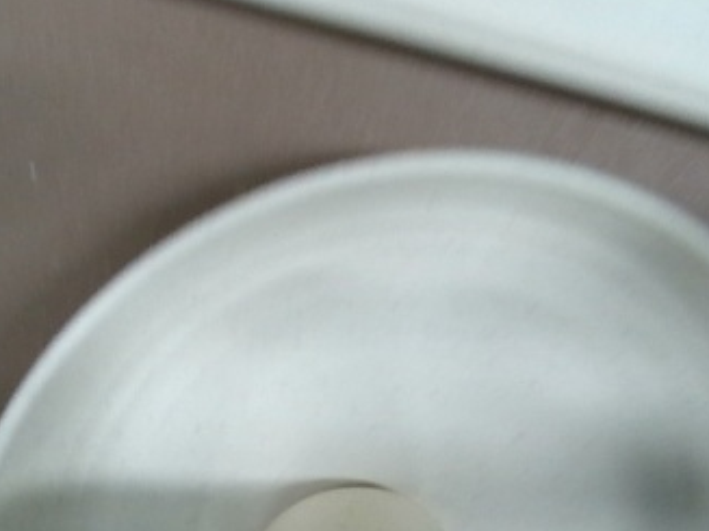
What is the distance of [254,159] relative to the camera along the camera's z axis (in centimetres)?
17.7

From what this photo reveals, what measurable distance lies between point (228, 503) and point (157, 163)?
7.5 centimetres

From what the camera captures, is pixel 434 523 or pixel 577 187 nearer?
pixel 577 187

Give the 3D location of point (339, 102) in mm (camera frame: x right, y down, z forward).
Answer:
(-3, -33, 178)

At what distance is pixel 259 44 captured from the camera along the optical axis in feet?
0.569

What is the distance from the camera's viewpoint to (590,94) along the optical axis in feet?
0.605

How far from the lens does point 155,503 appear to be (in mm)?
180

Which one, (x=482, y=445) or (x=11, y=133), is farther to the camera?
(x=482, y=445)

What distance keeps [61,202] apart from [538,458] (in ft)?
0.393

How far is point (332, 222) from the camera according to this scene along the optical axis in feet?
0.557

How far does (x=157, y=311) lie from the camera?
0.166 m

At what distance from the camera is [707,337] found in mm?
186

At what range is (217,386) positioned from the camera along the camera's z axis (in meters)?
0.178

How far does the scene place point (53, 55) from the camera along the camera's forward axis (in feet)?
0.547

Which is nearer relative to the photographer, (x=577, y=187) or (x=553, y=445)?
(x=577, y=187)

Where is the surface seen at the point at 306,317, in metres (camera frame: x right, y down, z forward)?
(-0.010, 0.011, 0.178)

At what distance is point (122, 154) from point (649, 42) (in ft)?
0.362

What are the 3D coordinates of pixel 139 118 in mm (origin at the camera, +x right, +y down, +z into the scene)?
(-42, -28, 171)

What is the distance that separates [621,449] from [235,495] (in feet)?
0.302
